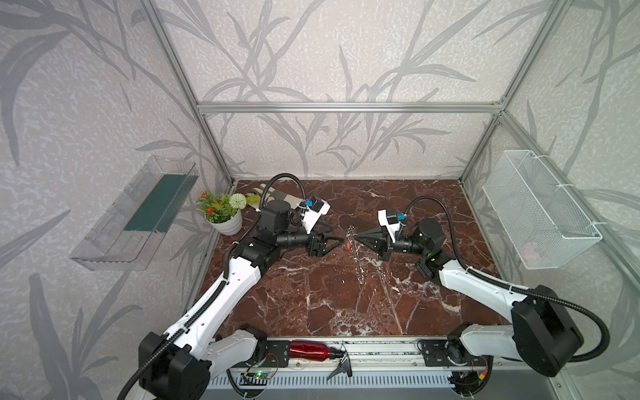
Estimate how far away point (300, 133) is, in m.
1.09
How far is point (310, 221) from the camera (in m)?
0.63
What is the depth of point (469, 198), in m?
1.23
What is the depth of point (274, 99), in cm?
96.7
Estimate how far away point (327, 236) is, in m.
0.62
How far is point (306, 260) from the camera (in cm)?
95.9
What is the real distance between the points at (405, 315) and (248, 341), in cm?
50.2
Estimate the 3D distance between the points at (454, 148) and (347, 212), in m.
0.59
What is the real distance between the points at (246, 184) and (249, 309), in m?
0.61
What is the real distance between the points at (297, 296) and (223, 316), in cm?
42.9
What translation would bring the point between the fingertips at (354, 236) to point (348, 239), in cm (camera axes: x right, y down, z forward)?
-1.9, 1.1, 0.6
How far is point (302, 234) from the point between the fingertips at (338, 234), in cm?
11.8
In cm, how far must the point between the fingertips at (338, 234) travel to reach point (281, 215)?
19.5
